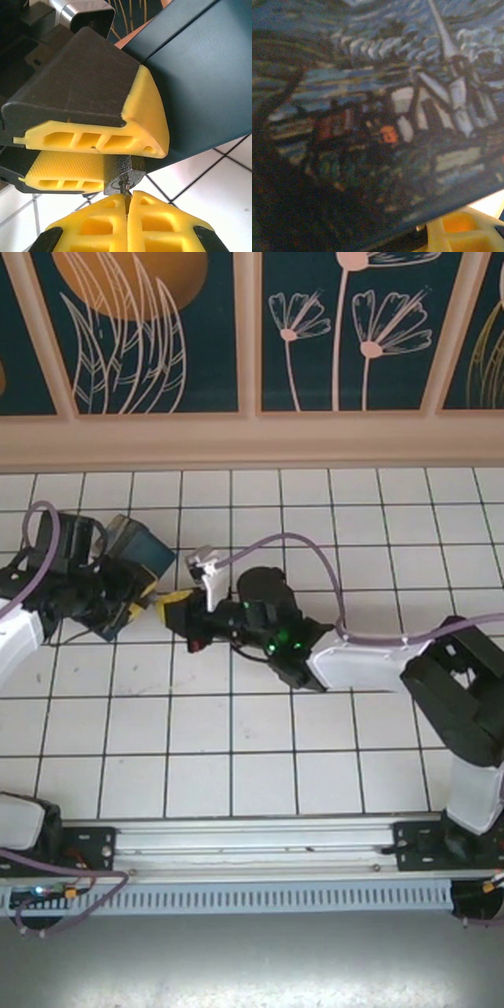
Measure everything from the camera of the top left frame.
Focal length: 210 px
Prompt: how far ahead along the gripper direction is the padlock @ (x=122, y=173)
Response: 0.8 cm

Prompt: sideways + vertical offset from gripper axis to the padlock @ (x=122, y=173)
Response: left 0.1 cm; up 1.1 cm

